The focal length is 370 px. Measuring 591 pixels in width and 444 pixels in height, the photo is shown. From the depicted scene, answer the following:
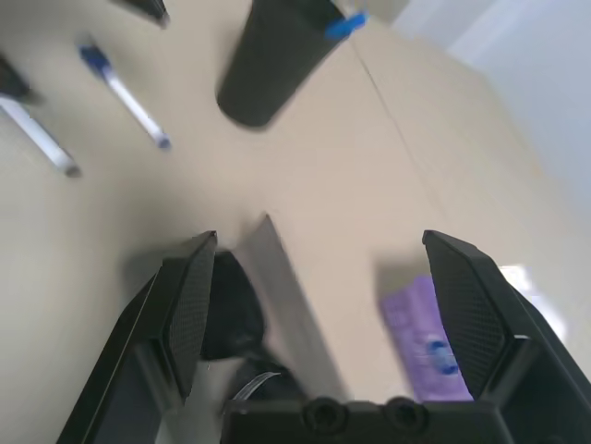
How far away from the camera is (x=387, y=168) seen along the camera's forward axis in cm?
45.1

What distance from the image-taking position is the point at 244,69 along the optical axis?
1.038 ft

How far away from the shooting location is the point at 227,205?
291 mm

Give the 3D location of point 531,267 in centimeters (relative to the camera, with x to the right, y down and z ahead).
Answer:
(35.5, 6.8, 52.9)

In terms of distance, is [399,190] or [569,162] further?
[569,162]

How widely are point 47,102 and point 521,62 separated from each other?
3.531ft

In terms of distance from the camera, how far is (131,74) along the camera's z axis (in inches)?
11.99

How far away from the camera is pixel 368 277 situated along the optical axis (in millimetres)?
336

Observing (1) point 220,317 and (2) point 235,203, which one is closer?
(1) point 220,317

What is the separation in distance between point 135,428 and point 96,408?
0.045 ft

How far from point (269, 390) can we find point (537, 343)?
16.8cm

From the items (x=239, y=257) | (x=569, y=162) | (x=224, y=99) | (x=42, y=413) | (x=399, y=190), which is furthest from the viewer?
(x=569, y=162)

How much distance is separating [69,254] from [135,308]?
15.2 centimetres

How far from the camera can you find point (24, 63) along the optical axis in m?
0.255

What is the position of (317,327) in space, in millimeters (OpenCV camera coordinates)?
(15, 60, 206)

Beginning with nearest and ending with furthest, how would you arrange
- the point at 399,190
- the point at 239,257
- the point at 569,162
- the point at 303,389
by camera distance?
1. the point at 303,389
2. the point at 239,257
3. the point at 399,190
4. the point at 569,162

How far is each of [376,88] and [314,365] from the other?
1.519ft

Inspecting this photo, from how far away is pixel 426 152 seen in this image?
21.18 inches

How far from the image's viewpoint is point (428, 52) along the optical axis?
2.656 ft

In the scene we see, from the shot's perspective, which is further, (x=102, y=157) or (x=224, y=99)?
(x=224, y=99)

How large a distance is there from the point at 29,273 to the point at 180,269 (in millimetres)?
148

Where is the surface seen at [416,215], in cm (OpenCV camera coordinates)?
(15.0, -0.7, 43.3)

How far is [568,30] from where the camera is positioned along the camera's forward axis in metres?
0.853
